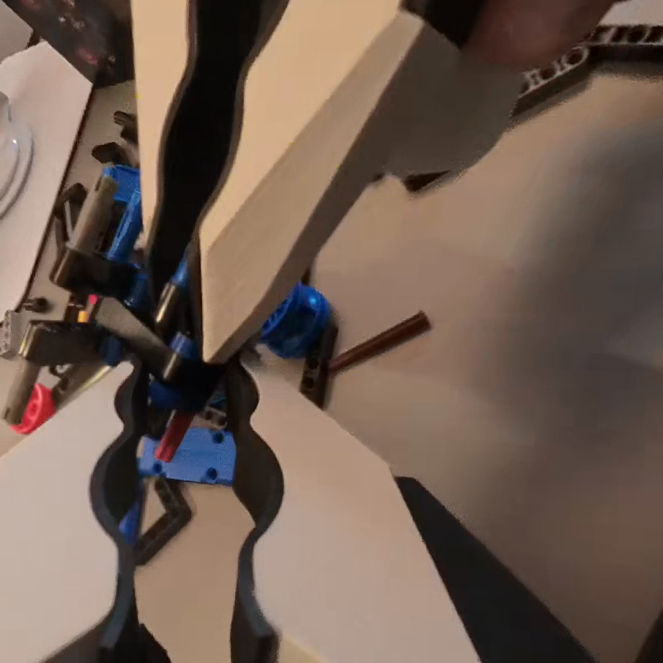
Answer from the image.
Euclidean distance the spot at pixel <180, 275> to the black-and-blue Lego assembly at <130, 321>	1.7 cm
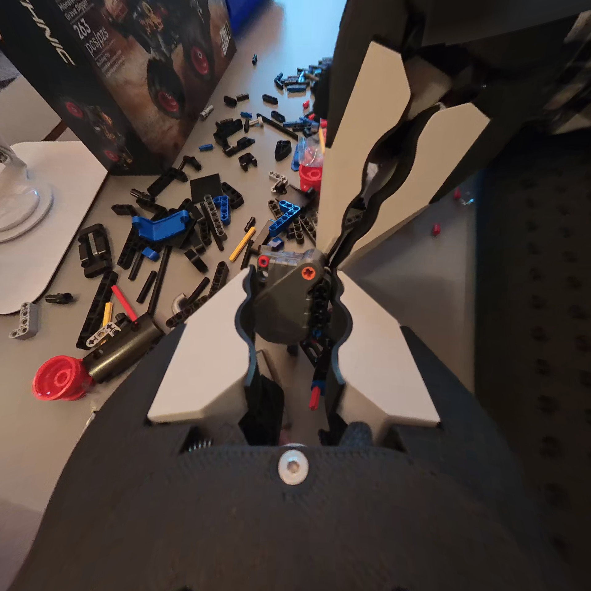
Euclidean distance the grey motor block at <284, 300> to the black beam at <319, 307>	1.8 cm
